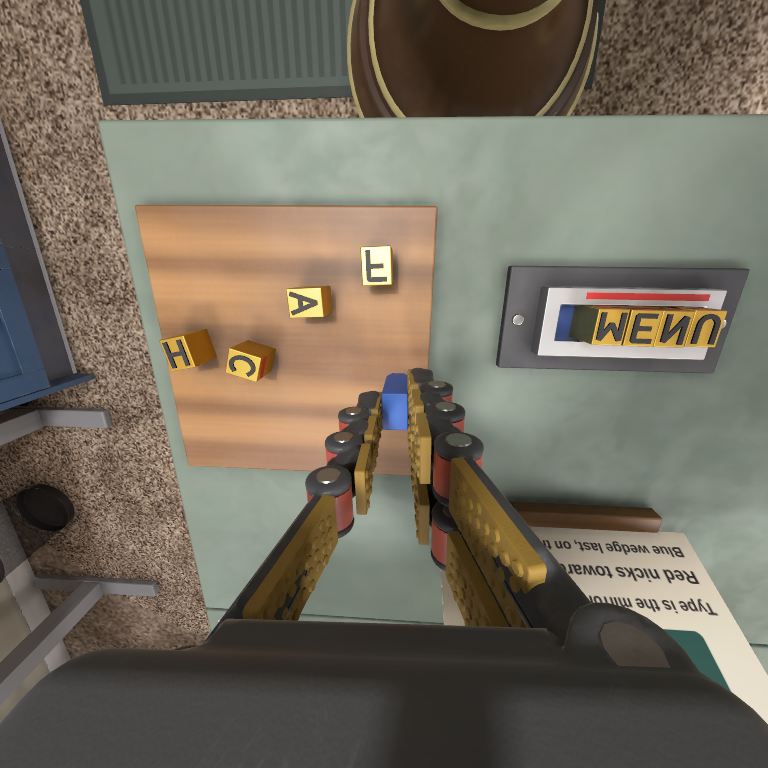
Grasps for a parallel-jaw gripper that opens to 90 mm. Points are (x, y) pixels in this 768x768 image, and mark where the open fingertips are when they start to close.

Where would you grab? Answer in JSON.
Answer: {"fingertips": [[226, 347], [286, 367]]}

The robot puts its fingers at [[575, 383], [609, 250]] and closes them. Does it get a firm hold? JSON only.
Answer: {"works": true}

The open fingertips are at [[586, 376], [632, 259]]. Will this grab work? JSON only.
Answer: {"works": true}

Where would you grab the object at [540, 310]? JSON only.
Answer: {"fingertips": [[596, 372], [639, 263]]}

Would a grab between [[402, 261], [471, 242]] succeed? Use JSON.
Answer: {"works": false, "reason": "finger_hits_object"}

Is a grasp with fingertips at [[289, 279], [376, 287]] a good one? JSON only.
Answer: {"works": false, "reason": "finger_hits_object"}

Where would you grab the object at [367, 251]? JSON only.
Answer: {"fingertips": [[347, 267], [409, 265]]}

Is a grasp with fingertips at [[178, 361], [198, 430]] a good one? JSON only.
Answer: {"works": false, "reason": "finger_hits_object"}

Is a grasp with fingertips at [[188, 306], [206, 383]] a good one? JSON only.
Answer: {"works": true}

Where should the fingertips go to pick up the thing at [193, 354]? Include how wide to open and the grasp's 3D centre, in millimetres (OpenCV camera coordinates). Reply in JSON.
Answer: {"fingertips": [[162, 355], [230, 337]], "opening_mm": 55, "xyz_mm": [-136, -27, 239]}

